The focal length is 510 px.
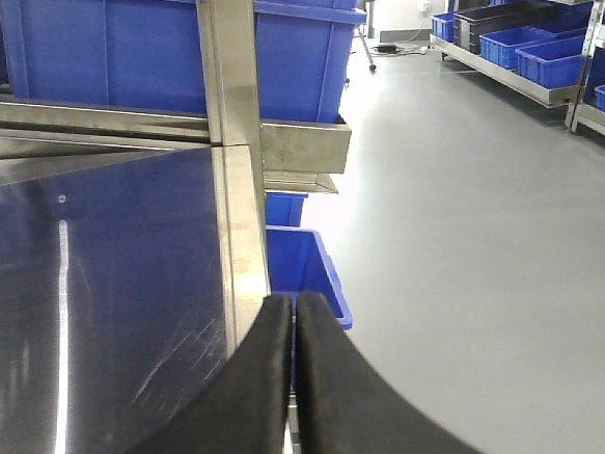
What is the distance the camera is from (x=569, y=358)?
1.419m

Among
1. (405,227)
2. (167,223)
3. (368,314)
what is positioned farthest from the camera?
(405,227)

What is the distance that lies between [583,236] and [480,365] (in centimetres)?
85.6

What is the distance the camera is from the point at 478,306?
1.600 m

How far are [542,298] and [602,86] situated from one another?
160.2cm

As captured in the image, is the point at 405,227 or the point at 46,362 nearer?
the point at 46,362

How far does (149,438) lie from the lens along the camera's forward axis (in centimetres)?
6.4

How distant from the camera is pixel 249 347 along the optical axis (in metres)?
0.092

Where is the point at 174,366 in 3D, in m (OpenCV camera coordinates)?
(-0.080, 0.087, 0.326)

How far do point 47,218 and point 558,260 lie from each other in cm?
174.3

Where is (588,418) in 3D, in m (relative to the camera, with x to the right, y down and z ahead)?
(0.672, 0.448, 1.256)

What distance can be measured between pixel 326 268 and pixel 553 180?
166.4cm

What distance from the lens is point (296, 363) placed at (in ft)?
0.337

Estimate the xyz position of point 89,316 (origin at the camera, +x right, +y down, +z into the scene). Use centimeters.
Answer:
(-15.0, 6.3, 36.6)

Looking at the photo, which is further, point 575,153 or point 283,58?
point 575,153

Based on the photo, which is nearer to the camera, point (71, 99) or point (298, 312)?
point (298, 312)

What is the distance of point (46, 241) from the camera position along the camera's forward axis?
0.451 m

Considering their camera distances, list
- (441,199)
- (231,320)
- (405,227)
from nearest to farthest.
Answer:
1. (231,320)
2. (405,227)
3. (441,199)

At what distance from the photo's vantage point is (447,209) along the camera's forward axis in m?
2.144

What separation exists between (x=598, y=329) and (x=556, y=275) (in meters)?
0.257

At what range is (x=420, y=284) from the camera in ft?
5.597

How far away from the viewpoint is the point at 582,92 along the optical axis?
279.9 centimetres

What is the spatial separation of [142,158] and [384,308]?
3.705 feet
